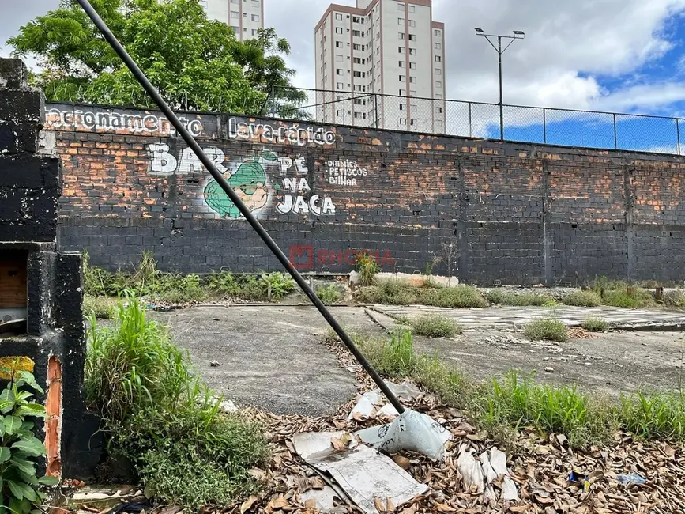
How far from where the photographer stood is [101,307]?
5.59m

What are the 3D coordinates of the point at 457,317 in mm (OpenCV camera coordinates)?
(1772, 935, 7289)

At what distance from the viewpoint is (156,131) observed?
8.89m

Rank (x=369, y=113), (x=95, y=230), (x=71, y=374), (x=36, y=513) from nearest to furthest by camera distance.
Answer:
1. (x=36, y=513)
2. (x=71, y=374)
3. (x=95, y=230)
4. (x=369, y=113)

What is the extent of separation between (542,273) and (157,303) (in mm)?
8789

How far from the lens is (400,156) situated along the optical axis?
10.5m

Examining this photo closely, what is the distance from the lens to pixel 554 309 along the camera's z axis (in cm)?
796

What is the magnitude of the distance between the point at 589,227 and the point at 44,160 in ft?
40.6

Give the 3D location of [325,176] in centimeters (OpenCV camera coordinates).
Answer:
(-37, -169, 993)

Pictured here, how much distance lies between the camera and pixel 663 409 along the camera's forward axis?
3055 mm

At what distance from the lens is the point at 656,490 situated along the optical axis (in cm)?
251

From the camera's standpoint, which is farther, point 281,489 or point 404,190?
point 404,190

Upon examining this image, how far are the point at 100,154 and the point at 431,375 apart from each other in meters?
7.80

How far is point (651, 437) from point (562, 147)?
33.3 ft

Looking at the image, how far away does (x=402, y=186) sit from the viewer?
412 inches

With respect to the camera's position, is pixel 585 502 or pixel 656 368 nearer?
pixel 585 502

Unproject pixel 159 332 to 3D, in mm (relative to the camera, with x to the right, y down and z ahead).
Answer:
(-1108, 458, 2859)

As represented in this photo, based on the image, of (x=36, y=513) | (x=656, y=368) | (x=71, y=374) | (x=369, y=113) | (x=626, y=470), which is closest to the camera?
(x=36, y=513)

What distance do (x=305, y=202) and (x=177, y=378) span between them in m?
7.51

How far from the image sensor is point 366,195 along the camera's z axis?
1022 centimetres

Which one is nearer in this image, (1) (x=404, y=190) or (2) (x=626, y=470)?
(2) (x=626, y=470)

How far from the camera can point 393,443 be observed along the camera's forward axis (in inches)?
103

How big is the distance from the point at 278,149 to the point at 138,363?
25.2 feet
